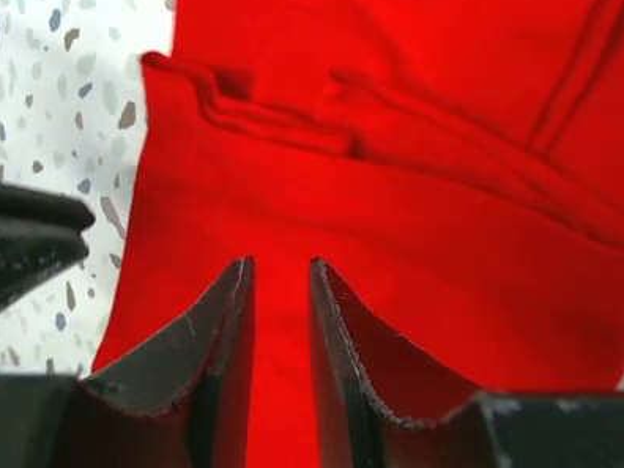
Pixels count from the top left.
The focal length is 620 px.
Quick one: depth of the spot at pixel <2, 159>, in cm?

The camera is 44.0 centimeters from the spot at pixel <2, 159>.

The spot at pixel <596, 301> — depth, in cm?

17.1 centimeters, roughly.

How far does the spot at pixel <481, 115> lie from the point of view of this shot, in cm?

Somewhere near 18.6 centimeters.

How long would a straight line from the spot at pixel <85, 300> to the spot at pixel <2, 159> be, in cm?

It's about 13.8 centimeters.

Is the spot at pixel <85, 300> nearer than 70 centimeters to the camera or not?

yes

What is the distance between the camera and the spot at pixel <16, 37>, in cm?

Depth: 39.9 centimeters.

